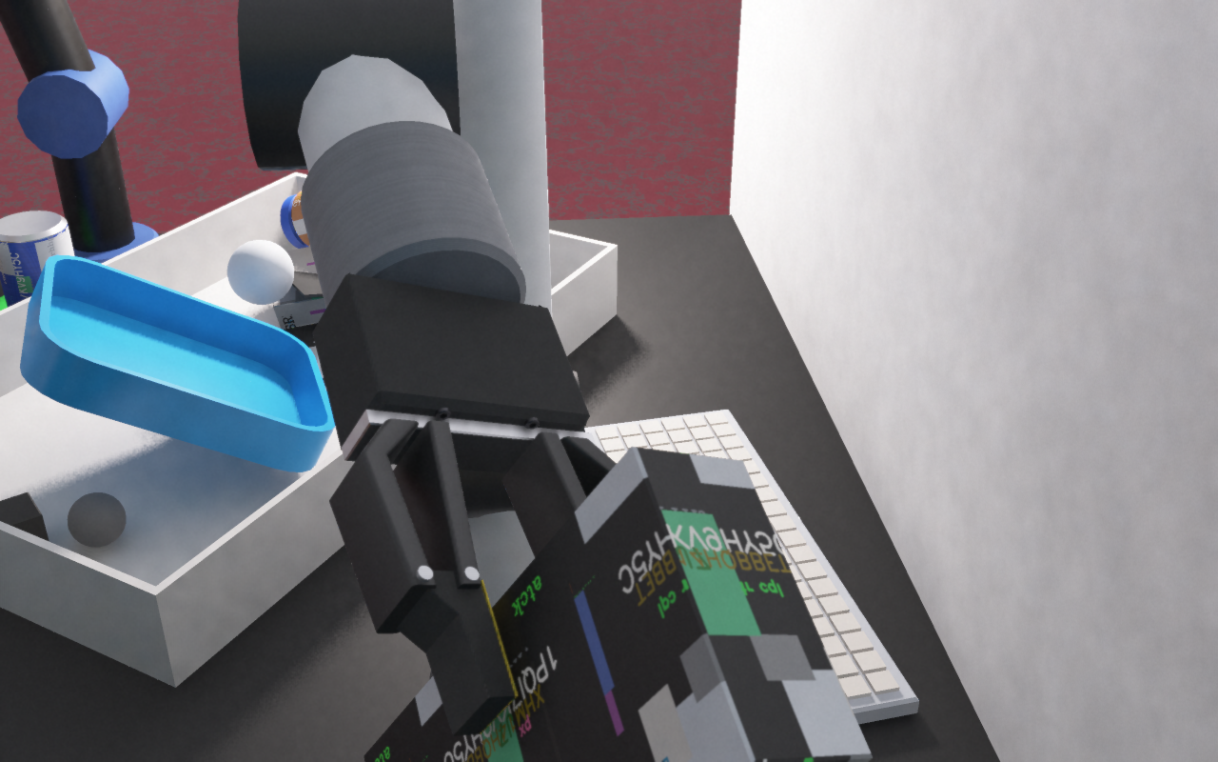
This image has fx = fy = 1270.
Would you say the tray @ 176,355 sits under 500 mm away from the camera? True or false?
False
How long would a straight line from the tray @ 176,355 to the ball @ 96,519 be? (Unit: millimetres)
172 mm
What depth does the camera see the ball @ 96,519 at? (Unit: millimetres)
905 mm
